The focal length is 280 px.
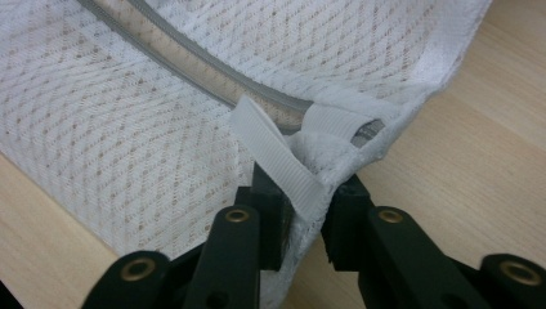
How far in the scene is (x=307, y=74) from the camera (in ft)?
0.419

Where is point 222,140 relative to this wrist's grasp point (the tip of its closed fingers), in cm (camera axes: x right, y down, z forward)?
(-2.9, -1.2, 0.2)

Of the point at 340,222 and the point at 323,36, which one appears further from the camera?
the point at 323,36

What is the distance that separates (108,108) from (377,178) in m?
0.132

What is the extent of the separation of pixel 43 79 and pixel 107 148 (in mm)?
59

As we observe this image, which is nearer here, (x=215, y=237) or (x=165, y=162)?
(x=215, y=237)

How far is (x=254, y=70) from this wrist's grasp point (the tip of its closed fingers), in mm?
53

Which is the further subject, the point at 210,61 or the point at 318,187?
the point at 210,61

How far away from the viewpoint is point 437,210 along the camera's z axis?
0.115 metres

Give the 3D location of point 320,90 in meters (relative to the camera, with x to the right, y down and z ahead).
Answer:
(0.021, -0.027, 0.121)

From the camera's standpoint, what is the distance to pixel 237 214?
0.237ft

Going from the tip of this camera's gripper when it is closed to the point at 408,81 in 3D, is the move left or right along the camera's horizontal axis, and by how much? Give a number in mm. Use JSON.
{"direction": "right", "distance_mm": 47}

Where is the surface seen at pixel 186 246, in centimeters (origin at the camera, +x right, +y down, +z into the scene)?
(-3.1, 3.3, 9.9)

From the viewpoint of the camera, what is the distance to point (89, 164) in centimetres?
12.8

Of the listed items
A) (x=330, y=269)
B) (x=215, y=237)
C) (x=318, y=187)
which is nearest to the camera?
(x=215, y=237)

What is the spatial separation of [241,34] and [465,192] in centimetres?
12.8

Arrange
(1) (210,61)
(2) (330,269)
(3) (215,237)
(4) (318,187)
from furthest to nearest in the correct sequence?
(1) (210,61), (2) (330,269), (4) (318,187), (3) (215,237)

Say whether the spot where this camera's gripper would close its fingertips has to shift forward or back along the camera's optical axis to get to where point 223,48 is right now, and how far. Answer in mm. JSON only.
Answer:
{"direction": "forward", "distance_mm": 29}

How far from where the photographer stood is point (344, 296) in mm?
108

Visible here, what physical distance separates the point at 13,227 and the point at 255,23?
14.9cm

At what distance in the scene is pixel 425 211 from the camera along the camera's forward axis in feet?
0.376

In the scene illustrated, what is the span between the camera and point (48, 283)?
0.116m

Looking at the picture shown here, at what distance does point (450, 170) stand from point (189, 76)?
0.125m

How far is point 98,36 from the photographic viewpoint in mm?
151

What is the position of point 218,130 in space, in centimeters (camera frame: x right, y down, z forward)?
(-2.3, -1.0, 11.7)

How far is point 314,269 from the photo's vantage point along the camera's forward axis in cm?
11.2

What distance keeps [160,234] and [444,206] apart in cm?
11.3
